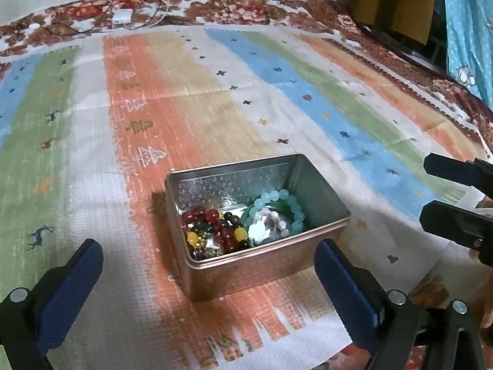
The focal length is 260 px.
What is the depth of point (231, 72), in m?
0.54
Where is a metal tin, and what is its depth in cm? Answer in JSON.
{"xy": [233, 185], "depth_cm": 25.6}
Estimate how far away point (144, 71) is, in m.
0.51
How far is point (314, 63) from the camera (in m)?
0.65
